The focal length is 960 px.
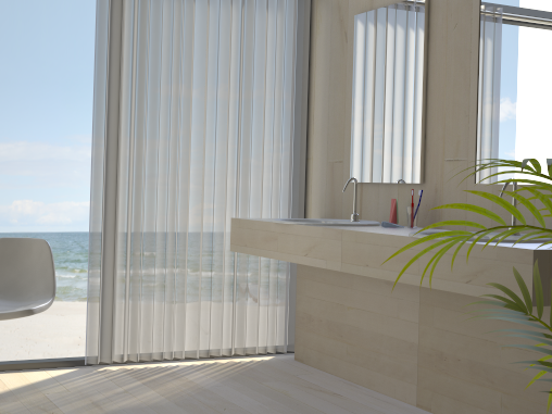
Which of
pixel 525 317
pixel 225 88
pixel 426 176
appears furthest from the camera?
pixel 225 88

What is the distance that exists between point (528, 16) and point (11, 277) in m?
2.59

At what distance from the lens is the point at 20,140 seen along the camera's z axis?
14.7 metres

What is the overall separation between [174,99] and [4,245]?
1149 millimetres

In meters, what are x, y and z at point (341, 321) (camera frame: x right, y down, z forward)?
(0.33, 0.57, 4.81)

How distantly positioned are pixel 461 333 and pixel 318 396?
814mm

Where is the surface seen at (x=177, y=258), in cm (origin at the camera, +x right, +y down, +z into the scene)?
(-51, 27, 510)

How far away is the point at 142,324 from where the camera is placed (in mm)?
5023

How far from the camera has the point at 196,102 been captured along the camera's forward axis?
510 cm

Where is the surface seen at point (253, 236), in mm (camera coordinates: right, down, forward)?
(-110, 146, 4829)

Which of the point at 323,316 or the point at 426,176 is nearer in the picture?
the point at 426,176

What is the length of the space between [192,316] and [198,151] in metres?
0.87

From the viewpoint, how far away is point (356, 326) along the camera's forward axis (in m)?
4.67

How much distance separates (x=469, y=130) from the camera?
4.09 metres

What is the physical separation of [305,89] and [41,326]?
10537mm

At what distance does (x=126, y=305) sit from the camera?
496 centimetres

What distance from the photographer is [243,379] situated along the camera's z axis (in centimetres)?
472

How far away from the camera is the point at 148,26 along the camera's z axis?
493 cm

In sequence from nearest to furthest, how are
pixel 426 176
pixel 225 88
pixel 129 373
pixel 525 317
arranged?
pixel 525 317
pixel 426 176
pixel 129 373
pixel 225 88

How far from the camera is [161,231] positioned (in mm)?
5030

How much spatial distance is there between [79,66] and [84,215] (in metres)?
2.28

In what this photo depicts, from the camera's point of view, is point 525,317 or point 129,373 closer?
point 525,317

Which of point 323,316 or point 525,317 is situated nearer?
point 525,317
